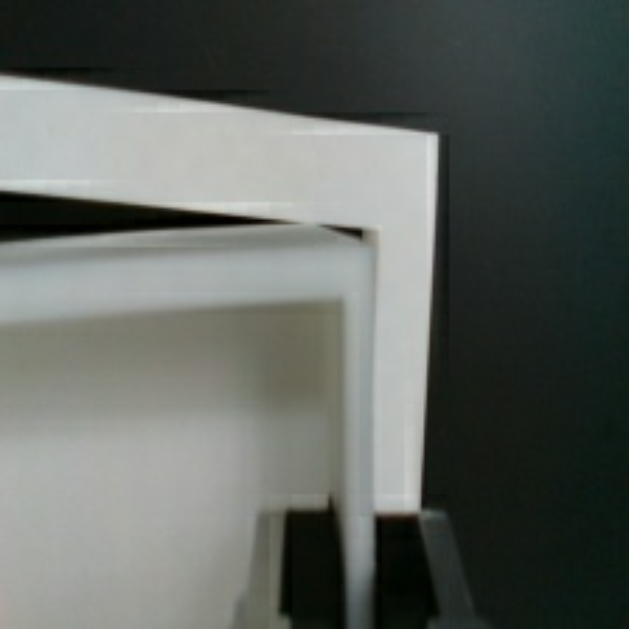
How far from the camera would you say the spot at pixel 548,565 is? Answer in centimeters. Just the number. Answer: 20.3
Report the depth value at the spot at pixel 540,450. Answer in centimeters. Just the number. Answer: 19.8
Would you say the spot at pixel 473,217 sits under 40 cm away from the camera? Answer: yes
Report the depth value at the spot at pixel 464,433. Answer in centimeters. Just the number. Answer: 19.4
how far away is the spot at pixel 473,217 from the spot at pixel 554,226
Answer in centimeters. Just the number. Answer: 3.6
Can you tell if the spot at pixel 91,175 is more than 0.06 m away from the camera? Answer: yes
